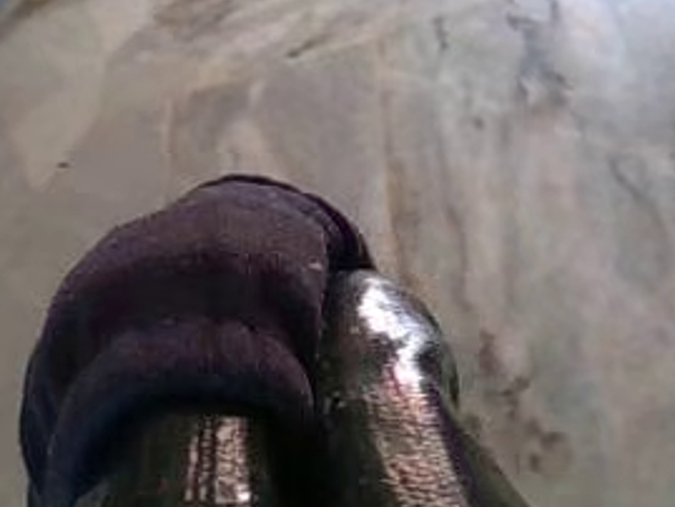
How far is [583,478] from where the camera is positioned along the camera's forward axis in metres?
0.974

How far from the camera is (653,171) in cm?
116.7

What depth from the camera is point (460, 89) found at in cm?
133.0

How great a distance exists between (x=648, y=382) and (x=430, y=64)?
1.816 ft

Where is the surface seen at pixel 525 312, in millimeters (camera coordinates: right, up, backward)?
(194, -63, -1101)

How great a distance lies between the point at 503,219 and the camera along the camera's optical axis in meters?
1.186

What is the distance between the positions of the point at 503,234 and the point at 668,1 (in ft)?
1.315

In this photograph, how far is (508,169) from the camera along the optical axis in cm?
122.8

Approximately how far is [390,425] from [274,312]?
1.3 cm

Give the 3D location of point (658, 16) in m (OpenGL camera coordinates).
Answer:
(0.392, 0.294, -1.311)

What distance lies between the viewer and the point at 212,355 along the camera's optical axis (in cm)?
6.9

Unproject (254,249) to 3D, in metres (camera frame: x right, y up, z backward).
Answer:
(-0.007, 0.000, -0.079)

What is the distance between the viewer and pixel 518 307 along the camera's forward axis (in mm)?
1107

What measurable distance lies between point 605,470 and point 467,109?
1.697 ft

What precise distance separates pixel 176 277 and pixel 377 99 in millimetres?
1309

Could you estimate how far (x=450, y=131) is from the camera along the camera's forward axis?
4.233 ft

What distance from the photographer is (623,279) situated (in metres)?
1.094
